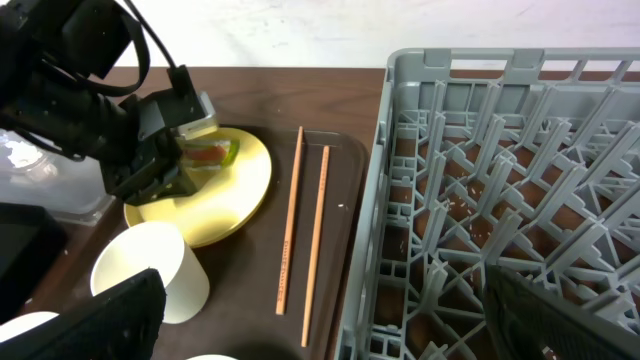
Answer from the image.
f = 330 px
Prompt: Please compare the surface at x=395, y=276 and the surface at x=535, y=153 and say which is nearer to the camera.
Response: the surface at x=395, y=276

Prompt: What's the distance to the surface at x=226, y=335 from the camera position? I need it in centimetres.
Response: 29.8 cm

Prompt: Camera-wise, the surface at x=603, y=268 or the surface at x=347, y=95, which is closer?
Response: the surface at x=603, y=268

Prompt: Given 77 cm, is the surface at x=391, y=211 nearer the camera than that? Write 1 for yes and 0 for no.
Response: 1

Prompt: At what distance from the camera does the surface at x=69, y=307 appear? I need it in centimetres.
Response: 33.8 cm

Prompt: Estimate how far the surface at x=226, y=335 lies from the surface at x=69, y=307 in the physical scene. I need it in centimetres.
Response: 18.1 cm

